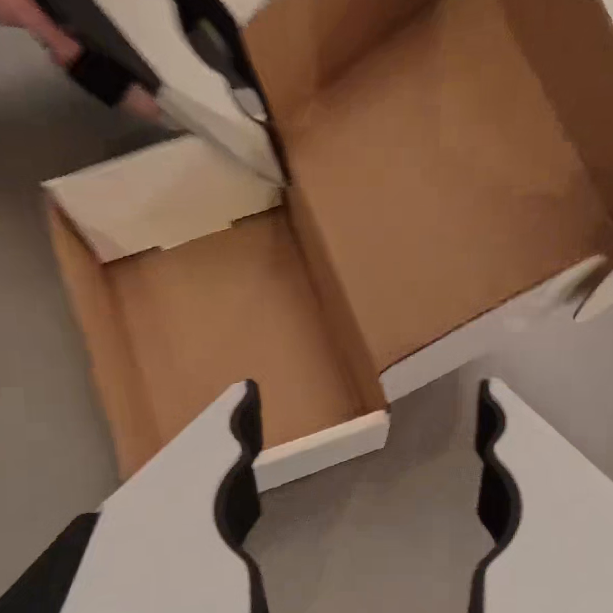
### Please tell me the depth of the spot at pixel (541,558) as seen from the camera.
Around 7.3 centimeters.

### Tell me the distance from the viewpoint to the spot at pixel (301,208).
Maybe 28.8 centimeters.

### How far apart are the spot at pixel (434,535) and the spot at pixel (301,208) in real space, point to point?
Around 16.5 centimeters, point to point.

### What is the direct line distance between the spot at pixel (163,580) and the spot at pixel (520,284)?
Straight line: 18.8 centimeters.

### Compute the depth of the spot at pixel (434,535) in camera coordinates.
The depth is 24.8 centimeters.

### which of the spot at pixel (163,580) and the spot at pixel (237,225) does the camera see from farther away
The spot at pixel (237,225) is further.

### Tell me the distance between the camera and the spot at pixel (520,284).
Close to 22.5 centimeters.

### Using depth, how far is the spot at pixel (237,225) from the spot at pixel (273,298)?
Around 4.9 centimeters, point to point.

